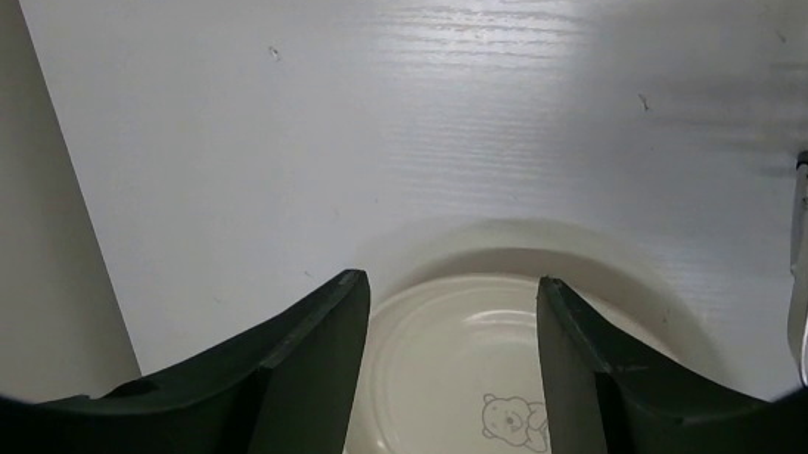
Is the cream plate at (457, 451) beyond where the jaws end up after a 1 centimeter advance along their pointing direction?
Yes.
